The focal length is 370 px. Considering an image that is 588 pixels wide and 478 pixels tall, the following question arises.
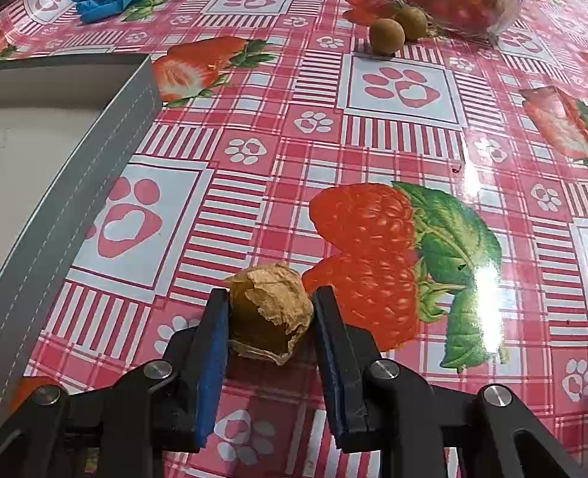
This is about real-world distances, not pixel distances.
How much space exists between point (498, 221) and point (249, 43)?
0.198 metres

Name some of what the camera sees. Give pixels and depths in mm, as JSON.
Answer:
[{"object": "table", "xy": [390, 165], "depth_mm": 170}, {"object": "grey tray", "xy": [75, 177], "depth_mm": 130}, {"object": "husked fruit", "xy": [272, 313], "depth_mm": 105}]

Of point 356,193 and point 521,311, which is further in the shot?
point 356,193

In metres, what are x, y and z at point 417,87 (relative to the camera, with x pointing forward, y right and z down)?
(0.207, 0.077, -0.091)

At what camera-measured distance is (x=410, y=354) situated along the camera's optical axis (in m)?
0.122

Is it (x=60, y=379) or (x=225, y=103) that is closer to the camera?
(x=60, y=379)

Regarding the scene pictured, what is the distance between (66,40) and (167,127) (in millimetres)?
200

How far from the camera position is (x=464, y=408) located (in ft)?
0.236

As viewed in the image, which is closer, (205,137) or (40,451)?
(40,451)

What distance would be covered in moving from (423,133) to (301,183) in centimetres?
7.5

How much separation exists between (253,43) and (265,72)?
43 millimetres

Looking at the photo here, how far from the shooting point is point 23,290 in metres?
0.108

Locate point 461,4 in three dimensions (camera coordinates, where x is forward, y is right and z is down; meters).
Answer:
(0.224, 0.133, -0.175)

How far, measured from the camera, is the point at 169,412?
69 millimetres

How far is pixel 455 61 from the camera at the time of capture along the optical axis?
0.230m

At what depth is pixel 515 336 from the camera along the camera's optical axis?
123 mm

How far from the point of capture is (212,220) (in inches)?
6.00

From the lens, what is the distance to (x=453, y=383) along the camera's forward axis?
0.379ft
